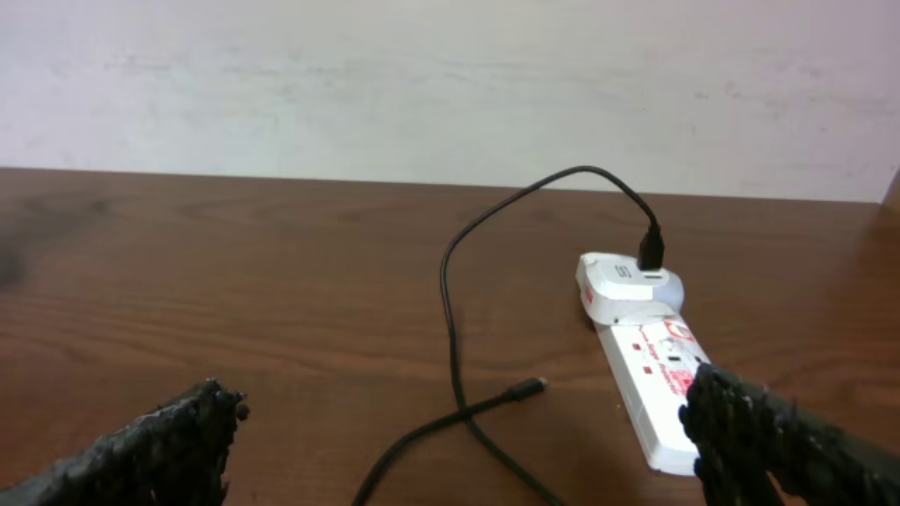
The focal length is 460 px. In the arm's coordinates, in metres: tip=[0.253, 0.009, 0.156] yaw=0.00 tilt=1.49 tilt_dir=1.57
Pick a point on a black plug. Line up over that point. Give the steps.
Black plug: at (651, 252)
Spot straight below the gripper: below the picture
Error right in the picture ≈ 0.152 m
Error up in the picture ≈ 0.229 m
Picture right, in the arm's axes = (cos(yaw), sin(yaw)) = (cos(0.00), sin(0.00)) = (1.000, 0.000)
Picture up, in the arm's axes = (-sin(yaw), cos(yaw)) = (0.000, 1.000)
Move = error right × picture right + error up × picture up = 0.152 × (1.000, 0.000) + 0.229 × (0.000, 1.000) = (0.152, 0.229) m
New position = tip + move = (0.253, 0.009) + (0.152, 0.229) = (0.405, 0.238) m
Length of the move = √(0.152² + 0.229²) = 0.275 m
Already lined up (within 0.02 m)? 0.275 ≥ 0.02, so no
